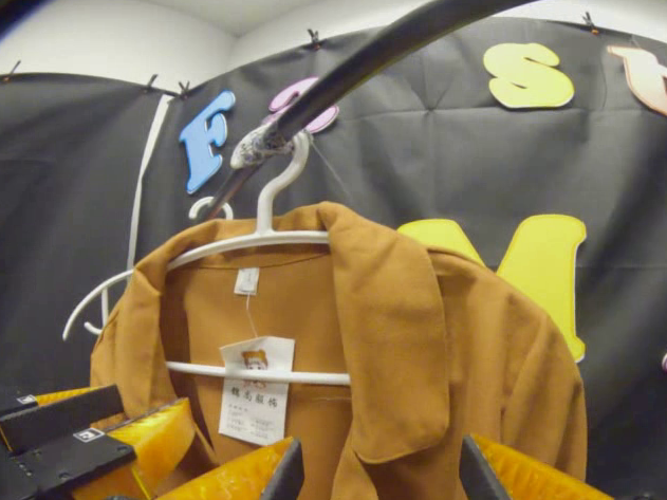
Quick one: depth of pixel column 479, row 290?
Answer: 16.9 centimetres
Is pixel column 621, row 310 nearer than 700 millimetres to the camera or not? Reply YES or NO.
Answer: YES
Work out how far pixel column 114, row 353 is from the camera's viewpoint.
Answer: 23.6 centimetres
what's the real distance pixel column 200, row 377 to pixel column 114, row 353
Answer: 8.6 centimetres
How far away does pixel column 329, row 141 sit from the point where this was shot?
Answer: 74.8 centimetres
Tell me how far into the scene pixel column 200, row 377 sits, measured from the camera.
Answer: 23.4 centimetres
